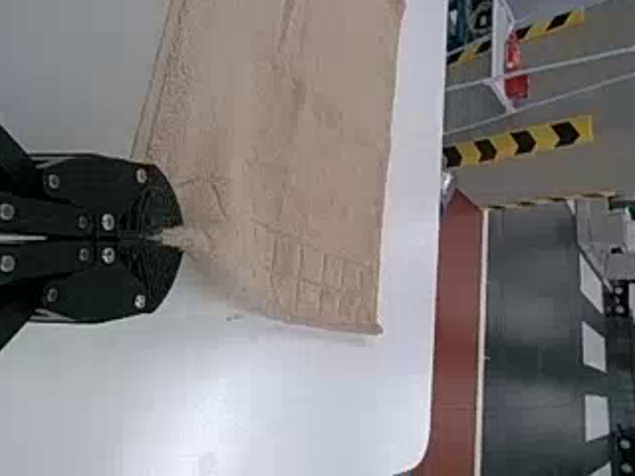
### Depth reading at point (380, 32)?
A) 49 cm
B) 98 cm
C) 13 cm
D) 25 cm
A) 49 cm

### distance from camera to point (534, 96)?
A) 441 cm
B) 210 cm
B) 210 cm

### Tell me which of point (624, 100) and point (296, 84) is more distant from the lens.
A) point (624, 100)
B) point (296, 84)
A) point (624, 100)

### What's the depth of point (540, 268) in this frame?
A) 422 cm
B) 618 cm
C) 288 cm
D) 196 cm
A) 422 cm

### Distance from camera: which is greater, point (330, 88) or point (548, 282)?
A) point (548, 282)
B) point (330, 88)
A) point (548, 282)

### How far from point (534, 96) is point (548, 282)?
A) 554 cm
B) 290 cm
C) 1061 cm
B) 290 cm

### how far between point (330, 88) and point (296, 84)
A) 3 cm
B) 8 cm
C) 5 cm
C) 5 cm

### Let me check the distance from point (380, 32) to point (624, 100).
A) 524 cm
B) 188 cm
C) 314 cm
B) 188 cm

